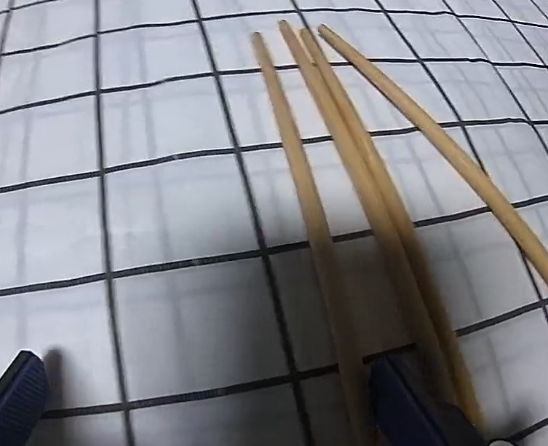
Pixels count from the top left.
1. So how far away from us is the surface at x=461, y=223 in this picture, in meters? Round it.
It's roughly 0.15 m from the lens.
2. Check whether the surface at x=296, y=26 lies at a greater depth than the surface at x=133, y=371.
yes
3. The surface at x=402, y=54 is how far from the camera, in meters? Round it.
Maybe 0.19 m.
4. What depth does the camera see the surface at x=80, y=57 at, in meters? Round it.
Roughly 0.17 m from the viewpoint.
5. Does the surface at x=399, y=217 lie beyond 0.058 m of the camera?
yes
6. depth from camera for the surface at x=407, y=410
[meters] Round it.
Roughly 0.09 m from the viewpoint.
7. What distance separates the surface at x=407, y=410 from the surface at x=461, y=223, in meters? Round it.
It comes to 0.08 m.
